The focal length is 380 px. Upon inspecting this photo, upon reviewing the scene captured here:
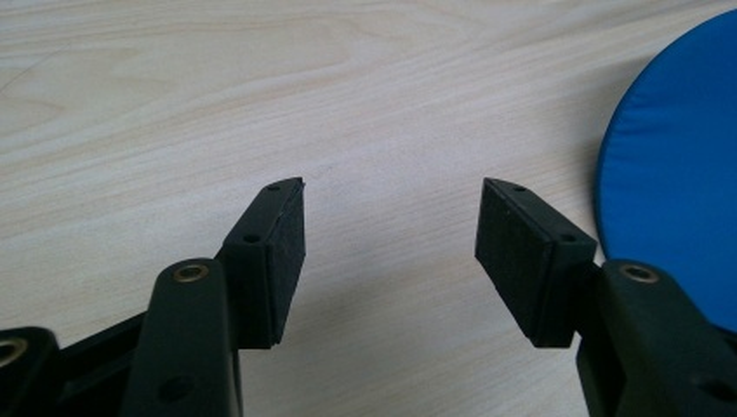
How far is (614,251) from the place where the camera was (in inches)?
5.54

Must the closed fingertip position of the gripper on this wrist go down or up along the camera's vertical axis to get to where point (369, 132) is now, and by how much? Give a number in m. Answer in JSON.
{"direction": "up", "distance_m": 0.033}

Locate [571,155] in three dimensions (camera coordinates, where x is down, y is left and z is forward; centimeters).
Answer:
(-2.3, -8.6, 16.0)

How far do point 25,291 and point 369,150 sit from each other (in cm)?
12.7

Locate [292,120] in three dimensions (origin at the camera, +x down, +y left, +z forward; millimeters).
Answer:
(-36, 31, 154)

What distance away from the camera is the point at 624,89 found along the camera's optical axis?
0.576 ft

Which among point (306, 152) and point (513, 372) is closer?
point (513, 372)

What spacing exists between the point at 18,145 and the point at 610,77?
0.25 meters

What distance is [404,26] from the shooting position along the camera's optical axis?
17.6cm

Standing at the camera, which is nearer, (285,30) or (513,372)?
(513,372)

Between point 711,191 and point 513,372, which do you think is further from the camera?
point 711,191

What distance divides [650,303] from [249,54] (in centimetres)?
16.4

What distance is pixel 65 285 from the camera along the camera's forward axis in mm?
124

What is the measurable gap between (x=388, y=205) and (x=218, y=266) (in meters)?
0.08

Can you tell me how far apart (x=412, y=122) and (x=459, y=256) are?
0.193 feet

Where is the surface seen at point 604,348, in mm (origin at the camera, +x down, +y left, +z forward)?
(25, -42, 67)

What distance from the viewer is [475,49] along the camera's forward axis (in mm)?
176

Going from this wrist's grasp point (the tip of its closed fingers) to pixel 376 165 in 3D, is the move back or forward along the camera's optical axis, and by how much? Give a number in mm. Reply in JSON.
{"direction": "forward", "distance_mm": 38}

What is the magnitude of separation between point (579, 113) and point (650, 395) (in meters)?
0.15

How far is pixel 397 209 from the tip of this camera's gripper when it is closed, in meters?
0.03

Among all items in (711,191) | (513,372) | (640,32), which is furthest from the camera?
(640,32)

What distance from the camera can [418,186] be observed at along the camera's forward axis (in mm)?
148

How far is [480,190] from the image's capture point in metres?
0.15

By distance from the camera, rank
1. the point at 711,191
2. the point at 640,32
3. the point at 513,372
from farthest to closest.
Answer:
the point at 640,32 → the point at 711,191 → the point at 513,372

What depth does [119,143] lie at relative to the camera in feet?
0.47

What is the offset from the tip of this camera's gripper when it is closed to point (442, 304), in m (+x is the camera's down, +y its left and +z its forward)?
(0.032, -0.016, 0.021)

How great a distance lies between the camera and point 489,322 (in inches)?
5.19
